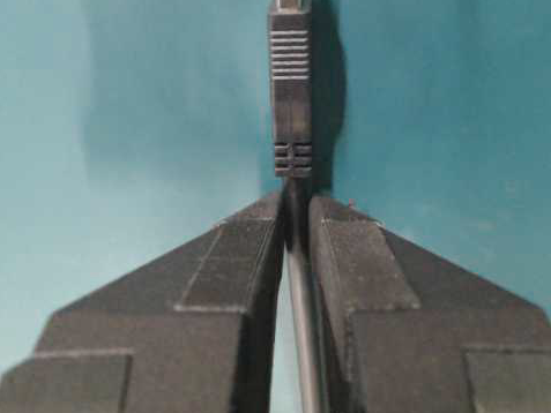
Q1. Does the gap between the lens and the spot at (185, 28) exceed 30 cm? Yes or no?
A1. no

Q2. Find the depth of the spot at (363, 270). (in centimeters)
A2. It's roughly 10.0 cm from the lens.

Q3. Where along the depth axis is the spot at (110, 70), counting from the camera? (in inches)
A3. About 6.1 in.

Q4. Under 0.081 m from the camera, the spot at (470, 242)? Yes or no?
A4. no

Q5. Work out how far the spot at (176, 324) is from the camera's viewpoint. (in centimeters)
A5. Approximately 7.9 cm.

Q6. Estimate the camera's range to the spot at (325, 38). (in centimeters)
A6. Looks like 14.7 cm.

